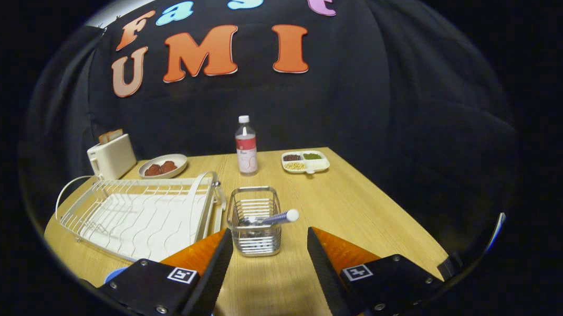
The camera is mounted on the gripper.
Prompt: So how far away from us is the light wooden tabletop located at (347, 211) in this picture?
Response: 34 cm

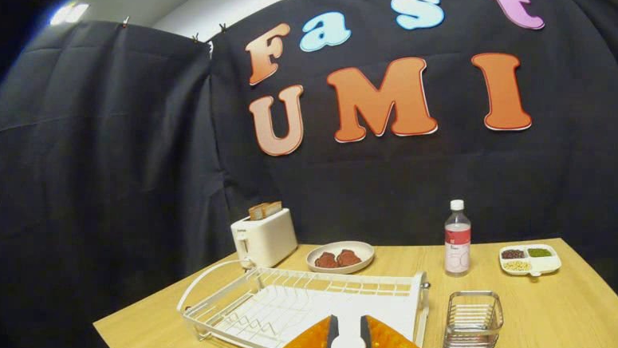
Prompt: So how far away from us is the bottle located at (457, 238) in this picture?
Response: 46 cm

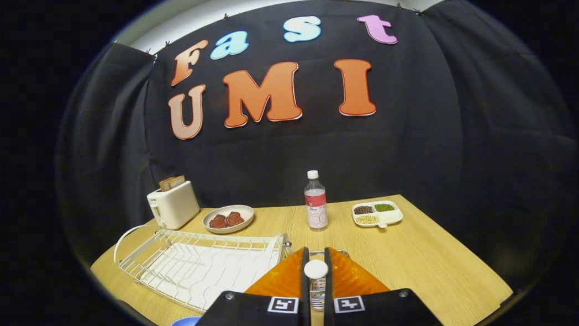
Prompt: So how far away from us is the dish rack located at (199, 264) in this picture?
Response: 33 cm

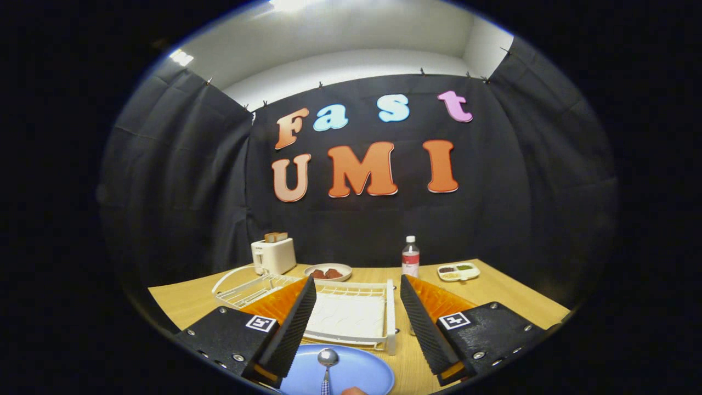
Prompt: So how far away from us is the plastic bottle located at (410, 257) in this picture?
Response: 53 cm

